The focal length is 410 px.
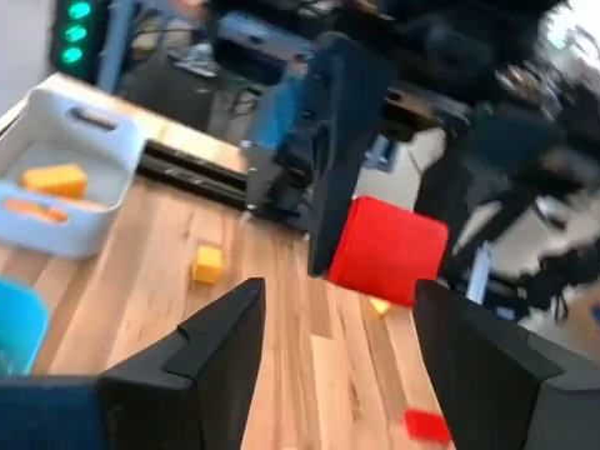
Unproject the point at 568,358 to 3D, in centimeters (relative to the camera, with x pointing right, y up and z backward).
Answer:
(4.4, -2.2, -6.4)

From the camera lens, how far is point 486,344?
7.1 centimetres

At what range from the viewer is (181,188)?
1.969ft

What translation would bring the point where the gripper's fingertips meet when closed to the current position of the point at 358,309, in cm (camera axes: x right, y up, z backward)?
(7.2, -10.3, -48.0)

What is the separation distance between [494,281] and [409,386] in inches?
16.18

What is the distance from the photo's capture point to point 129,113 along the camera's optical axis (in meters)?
0.67

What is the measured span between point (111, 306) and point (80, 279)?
4.5cm

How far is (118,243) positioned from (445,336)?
1.515 ft

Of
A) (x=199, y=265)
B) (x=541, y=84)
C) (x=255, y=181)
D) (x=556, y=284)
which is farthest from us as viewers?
(x=556, y=284)

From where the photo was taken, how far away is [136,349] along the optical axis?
0.40 m

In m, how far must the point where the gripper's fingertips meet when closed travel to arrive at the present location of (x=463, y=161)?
0.10

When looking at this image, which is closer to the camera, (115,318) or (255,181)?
(115,318)

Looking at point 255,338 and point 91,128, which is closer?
point 255,338

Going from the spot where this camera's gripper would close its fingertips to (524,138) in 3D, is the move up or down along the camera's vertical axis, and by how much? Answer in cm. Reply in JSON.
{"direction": "up", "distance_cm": 5.8}

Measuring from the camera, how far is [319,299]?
0.57m

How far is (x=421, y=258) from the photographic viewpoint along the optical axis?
0.13 m

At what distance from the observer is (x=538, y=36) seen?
166 mm

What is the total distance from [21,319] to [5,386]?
343mm

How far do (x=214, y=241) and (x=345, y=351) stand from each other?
0.23 meters

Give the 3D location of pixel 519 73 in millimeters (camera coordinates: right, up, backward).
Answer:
(95, 65, -171)

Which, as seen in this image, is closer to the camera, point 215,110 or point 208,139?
point 208,139

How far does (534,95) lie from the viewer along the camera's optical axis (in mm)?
171

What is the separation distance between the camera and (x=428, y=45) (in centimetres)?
16.2

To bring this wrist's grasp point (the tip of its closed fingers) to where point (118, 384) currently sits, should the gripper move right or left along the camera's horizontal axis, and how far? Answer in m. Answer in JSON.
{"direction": "left", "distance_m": 0.030}

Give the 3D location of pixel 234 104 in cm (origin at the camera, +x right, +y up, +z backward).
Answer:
(-40.4, 74.4, -251.5)

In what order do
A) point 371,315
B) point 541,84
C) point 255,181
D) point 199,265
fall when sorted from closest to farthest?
point 541,84 → point 199,265 → point 371,315 → point 255,181

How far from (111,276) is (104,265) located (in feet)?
0.06
